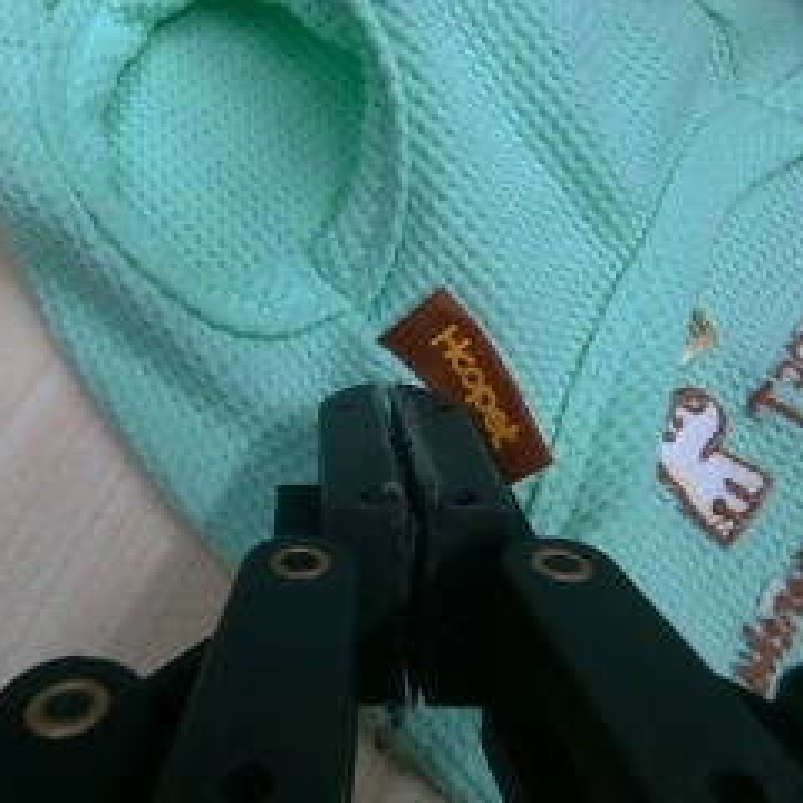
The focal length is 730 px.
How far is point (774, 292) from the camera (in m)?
0.136
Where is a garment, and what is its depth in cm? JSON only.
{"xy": [265, 165], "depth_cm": 11.6}
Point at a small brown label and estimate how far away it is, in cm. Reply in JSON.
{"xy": [436, 339], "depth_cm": 10.1}
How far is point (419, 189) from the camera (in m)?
0.111
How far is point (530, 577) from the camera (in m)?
0.068
